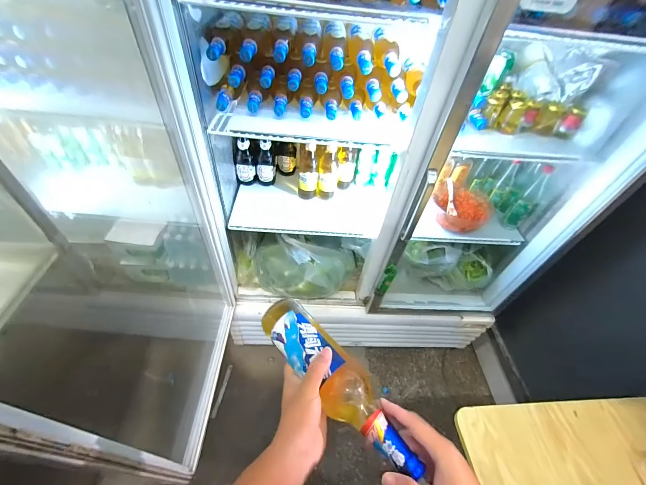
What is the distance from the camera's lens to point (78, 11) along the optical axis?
770mm

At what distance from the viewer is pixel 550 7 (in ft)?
1.513

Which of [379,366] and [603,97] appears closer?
[603,97]

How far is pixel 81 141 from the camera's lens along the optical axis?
1.001m

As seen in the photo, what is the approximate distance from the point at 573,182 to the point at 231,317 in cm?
121.3

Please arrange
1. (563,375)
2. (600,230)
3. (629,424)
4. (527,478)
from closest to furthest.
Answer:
(527,478)
(629,424)
(600,230)
(563,375)

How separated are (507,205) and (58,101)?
1438 mm

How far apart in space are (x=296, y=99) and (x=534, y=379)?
1704 millimetres

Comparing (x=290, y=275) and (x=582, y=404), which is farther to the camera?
(x=290, y=275)

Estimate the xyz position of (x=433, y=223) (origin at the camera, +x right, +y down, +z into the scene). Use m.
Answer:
(0.391, -0.068, 1.015)

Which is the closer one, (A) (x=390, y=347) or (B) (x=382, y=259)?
(B) (x=382, y=259)

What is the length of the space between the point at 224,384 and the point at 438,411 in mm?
996

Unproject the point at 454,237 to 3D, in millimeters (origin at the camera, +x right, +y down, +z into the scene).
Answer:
(474, -16, 1031)

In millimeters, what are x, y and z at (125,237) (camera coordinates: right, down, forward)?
(-1022, -23, 1475)

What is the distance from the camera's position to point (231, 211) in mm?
1024

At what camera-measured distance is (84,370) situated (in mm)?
1118

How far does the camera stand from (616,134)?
28.40 inches

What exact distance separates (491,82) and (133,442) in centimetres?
182.2

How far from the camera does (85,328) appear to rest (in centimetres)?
107.1

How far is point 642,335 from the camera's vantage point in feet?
3.332

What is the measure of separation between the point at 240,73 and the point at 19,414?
758 mm

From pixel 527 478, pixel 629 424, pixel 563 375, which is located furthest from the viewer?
pixel 563 375

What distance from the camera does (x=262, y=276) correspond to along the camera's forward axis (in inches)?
46.28
